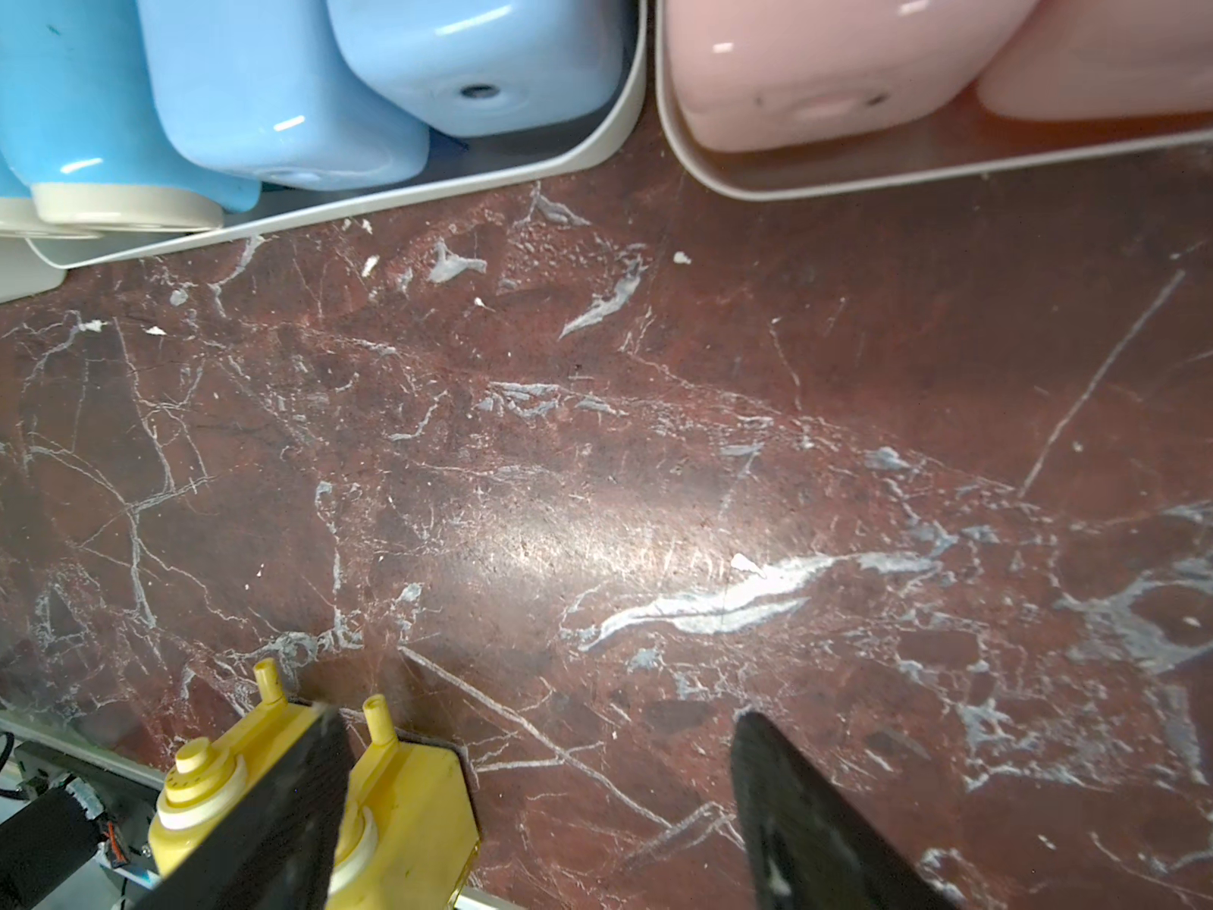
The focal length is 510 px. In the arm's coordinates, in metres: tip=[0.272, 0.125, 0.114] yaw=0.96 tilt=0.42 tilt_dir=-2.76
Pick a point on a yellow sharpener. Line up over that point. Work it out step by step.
Yellow sharpener: pixel (409, 829)
Going straight down, the gripper lands at: (641, 525)
Error right in the image ≈ -0.090 m
Error up in the image ≈ -0.134 m
Image right, in the arm's axes = (cos(yaw), sin(yaw)) = (cos(0.96), sin(0.96)) = (0.574, 0.819)
Image up, in the arm's axes = (-sin(yaw), cos(yaw)) = (-0.819, 0.574)
Move = error right * image right + error up * image up = -0.090 * (0.574, 0.819) + (-0.134) * (-0.819, 0.574) = (0.058, -0.151) m
Target = tip + move = (0.272, 0.125) + (0.058, -0.151) = (0.330, -0.026) m
Distance to move = sqrt(0.058^2 + (-0.151)^2) = 0.162 m
Already lined up (within 0.02 m)? 0.162 >= 0.02, so no
